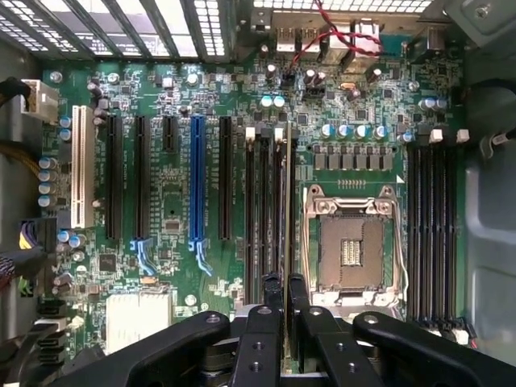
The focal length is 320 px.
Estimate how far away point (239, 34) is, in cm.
22.9
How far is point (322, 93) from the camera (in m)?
0.23
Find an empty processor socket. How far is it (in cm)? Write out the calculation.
Position in the image: (351, 251)
Opposite edges: (351, 216), (351, 289)
Size in pixels = 289 − 216 = 73 px
Actual size ≈ 5.5 cm
Depth = focal length × actual size ÷ size in pixels = 320 × 5.5 ÷ 73 = 24.1 cm
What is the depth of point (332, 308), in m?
0.24
